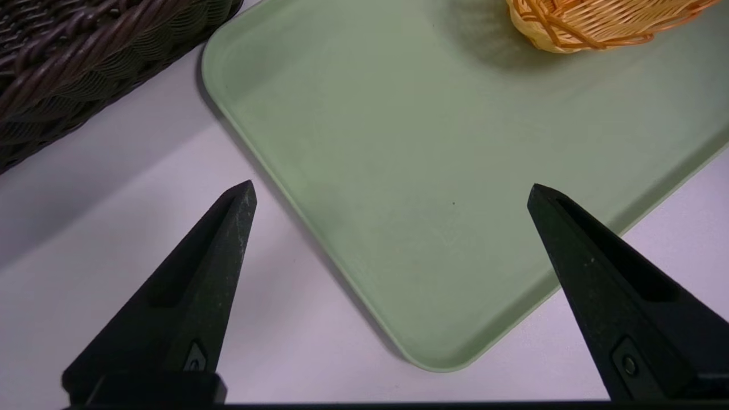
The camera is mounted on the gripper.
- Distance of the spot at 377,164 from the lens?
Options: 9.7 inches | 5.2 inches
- 9.7 inches
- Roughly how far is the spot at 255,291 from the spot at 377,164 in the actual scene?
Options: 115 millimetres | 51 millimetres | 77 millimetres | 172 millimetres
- 115 millimetres
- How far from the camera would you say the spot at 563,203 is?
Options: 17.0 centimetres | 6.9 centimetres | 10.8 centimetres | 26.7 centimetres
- 10.8 centimetres
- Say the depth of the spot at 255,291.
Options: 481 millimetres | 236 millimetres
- 236 millimetres
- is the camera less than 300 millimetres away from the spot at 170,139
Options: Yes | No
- Yes
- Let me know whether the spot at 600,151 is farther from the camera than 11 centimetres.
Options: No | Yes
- Yes
